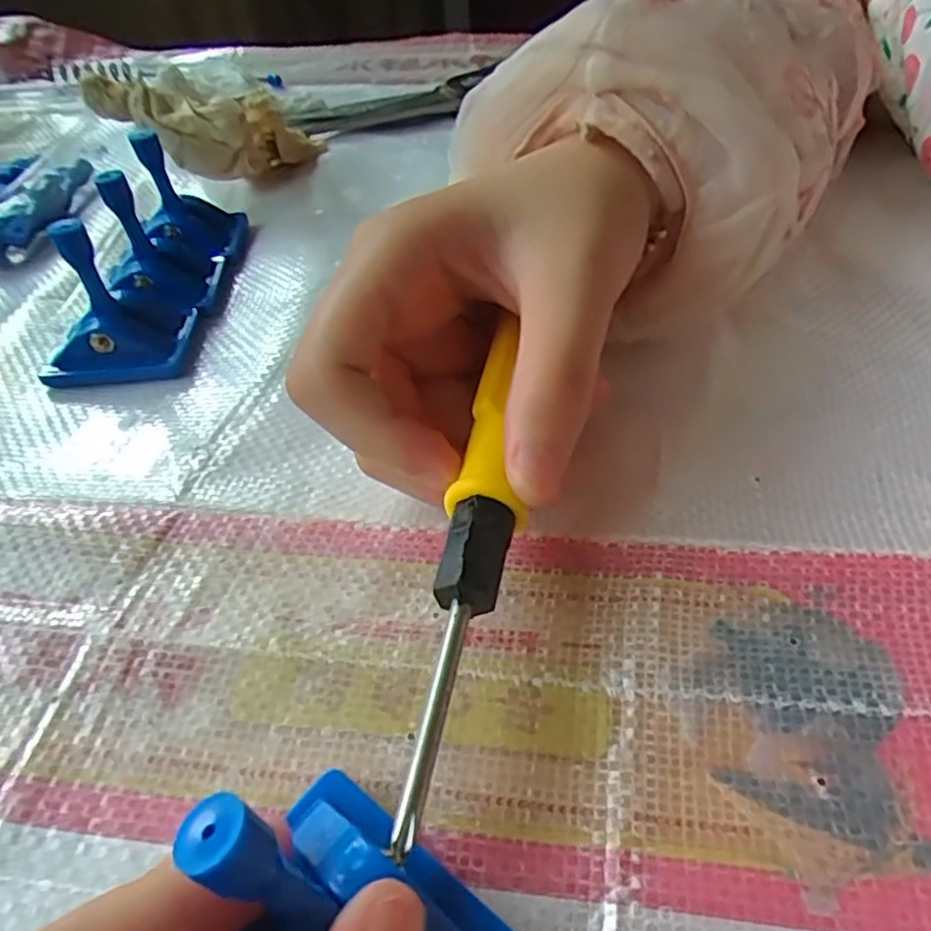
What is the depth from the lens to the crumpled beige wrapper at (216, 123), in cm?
30.2
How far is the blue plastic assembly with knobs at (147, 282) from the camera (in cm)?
23.9
